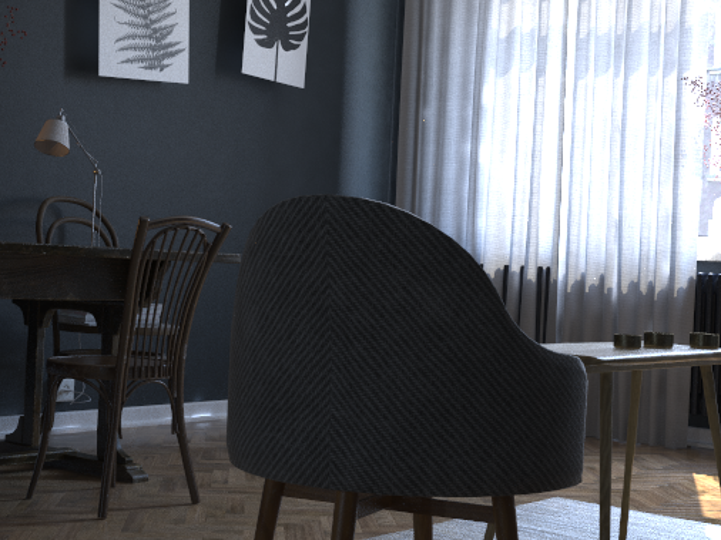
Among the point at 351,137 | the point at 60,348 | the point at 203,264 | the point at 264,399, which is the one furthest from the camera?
the point at 351,137

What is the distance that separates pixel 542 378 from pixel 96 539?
61.7 inches

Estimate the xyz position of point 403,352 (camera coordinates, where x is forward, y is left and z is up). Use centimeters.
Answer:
(192, -7, -13)

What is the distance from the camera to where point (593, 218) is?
552 centimetres

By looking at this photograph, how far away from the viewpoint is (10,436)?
4367 millimetres

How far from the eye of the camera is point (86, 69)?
5035 mm

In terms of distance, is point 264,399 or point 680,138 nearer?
point 264,399

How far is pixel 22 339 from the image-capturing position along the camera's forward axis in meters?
4.86

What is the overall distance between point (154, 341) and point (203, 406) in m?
0.39

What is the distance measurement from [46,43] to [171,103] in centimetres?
66

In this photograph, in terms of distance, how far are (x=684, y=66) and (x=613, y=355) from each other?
2.99 m

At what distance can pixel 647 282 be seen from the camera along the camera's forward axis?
5.36 metres

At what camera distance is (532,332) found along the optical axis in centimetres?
573

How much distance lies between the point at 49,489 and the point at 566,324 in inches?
102

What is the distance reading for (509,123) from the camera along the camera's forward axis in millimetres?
5892

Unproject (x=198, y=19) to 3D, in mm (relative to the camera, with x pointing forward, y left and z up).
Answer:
(5479, 697, 1084)

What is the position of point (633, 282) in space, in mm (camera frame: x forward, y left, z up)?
(5420, -1180, -55)

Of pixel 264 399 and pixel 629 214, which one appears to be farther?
pixel 629 214

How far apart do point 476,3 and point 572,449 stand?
4284mm

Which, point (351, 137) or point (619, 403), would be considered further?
point (351, 137)

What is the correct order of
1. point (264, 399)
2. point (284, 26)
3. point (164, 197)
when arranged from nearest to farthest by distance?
1. point (264, 399)
2. point (164, 197)
3. point (284, 26)

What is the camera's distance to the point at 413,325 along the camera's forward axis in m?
1.92

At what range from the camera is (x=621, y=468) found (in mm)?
4675
